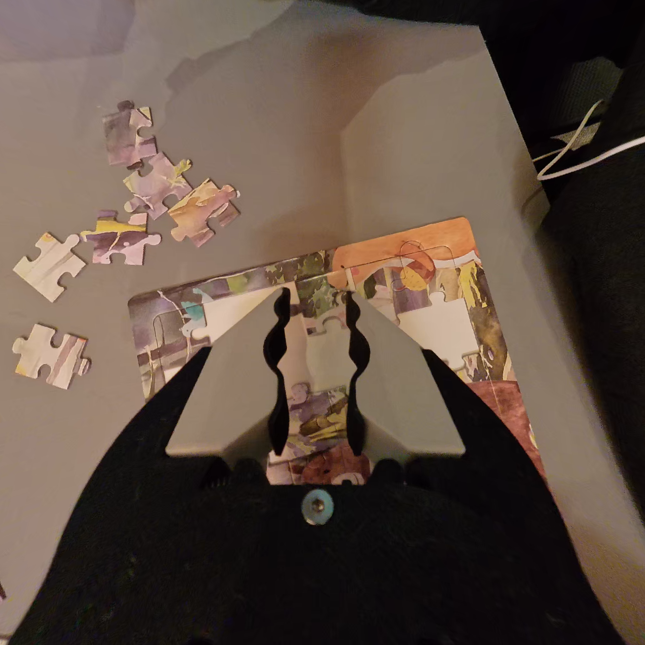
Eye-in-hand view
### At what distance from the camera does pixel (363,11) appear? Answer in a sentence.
The camera is separated from pixel (363,11) by 7.0 inches.

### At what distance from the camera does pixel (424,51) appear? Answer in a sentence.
The camera is separated from pixel (424,51) by 7.0 inches.

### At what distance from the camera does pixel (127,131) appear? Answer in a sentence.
The camera is separated from pixel (127,131) by 6.9 inches.

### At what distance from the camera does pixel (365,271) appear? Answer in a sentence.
The camera is separated from pixel (365,271) by 6.5 inches.

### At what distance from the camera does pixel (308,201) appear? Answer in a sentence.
The camera is separated from pixel (308,201) by 6.7 inches.

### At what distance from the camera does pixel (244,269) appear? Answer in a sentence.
The camera is separated from pixel (244,269) by 6.6 inches.

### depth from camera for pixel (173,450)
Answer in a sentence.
Pixel (173,450) has a depth from the camera of 2.5 inches.

